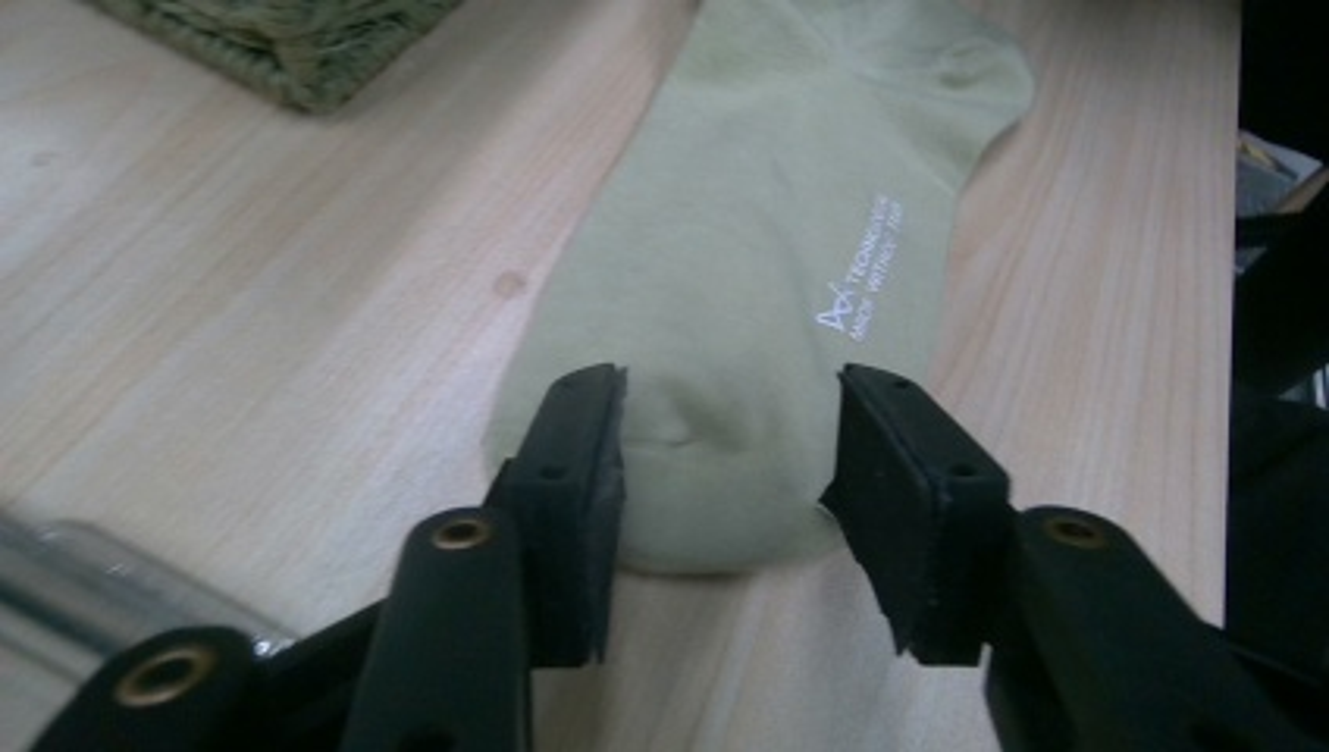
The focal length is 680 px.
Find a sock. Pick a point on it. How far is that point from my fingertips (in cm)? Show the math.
Where the fingertips would meet: at (723, 421), depth ≈ 11.4 cm
Sock: at (750, 274), depth ≈ 14.1 cm
Ahead = object depth - fingertip depth = 14.1 - 11.4 = 2.7 cm
Right of the fingertips ≈ 0.8 cm
Down from the fingertips ≈ -2.9 cm
Straight-line distance = √(ahead² + right² + down²) = √(2.7² + 0.8² + (-2.9)²) = 4.0 cm
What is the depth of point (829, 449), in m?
0.13
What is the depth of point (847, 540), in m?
0.12
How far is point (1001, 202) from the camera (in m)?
0.17
